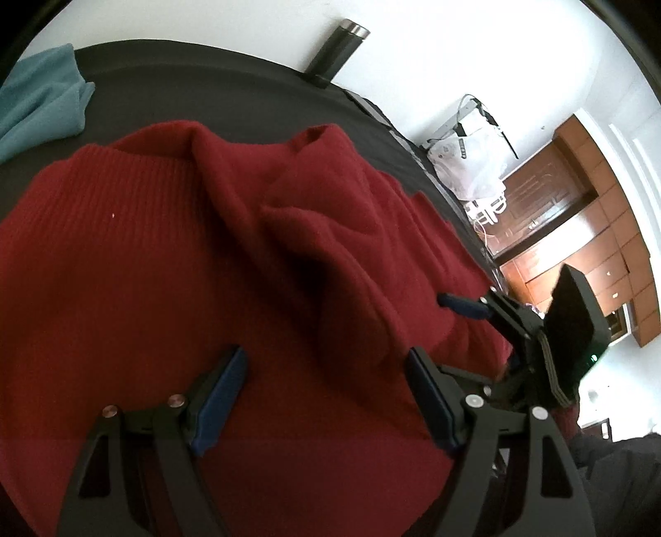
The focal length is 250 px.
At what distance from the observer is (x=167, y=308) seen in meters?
0.098

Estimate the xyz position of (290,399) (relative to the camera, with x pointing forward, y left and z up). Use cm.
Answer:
(11.2, 1.6, -5.7)

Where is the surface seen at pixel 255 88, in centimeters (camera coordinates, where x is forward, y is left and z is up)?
(28.1, 9.9, 28.3)

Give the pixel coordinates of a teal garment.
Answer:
[37, 103]

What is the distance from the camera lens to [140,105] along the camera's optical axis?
153 millimetres

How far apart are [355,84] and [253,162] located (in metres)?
0.635

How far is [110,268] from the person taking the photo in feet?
0.279

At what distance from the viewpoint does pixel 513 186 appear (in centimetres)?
270.8

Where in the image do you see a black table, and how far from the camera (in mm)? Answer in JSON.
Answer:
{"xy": [214, 94], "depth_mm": 220}

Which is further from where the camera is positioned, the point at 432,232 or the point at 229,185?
the point at 432,232

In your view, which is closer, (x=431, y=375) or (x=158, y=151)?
(x=431, y=375)

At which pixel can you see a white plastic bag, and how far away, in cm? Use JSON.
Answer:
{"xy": [471, 165], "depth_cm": 82.8}

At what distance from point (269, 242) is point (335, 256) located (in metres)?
0.035

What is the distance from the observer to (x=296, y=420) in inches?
4.24

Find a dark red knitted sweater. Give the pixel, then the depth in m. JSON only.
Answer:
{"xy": [173, 264], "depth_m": 0.106}

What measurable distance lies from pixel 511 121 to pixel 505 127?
7.7 centimetres

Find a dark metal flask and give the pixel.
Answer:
[338,46]

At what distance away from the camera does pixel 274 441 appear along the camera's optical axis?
9.7 centimetres

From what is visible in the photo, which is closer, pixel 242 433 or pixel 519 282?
pixel 242 433

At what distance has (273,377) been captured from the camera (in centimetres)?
11.3

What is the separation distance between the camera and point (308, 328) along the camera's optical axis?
0.129 metres

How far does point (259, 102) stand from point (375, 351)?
1.059 ft
